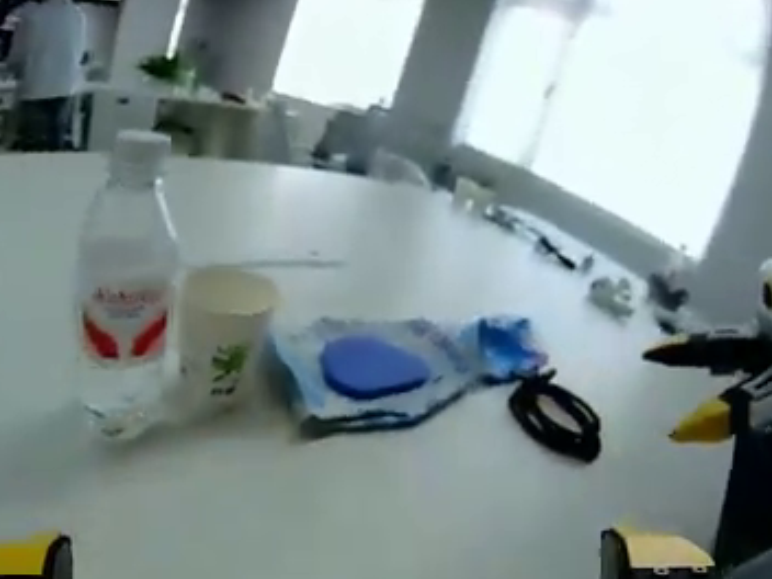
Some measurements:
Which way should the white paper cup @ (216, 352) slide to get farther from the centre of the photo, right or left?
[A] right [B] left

[B] left

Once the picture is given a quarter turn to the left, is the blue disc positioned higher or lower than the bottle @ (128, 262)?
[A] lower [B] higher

[B] higher

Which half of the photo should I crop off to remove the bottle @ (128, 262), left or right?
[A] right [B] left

[B] left

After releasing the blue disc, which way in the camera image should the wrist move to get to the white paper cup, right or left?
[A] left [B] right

[A] left

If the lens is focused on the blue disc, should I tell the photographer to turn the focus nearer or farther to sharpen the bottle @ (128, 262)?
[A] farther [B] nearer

[B] nearer

